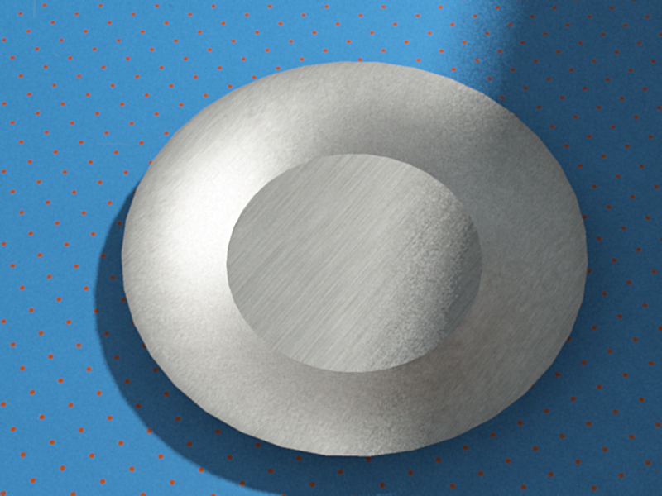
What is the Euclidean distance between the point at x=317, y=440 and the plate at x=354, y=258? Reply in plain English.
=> My estimate is 3.0 in.
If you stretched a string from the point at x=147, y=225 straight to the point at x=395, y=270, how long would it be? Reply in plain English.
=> roughly 3.5 in
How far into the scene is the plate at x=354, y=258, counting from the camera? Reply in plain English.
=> That's 19.6 in.
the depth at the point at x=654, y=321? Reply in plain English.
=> It's 19.2 in away.
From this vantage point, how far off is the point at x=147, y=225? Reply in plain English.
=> About 19.5 in from the camera.
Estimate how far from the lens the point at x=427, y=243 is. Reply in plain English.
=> 19.7 in or so.
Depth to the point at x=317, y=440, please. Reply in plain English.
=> Somewhere near 17.7 in.
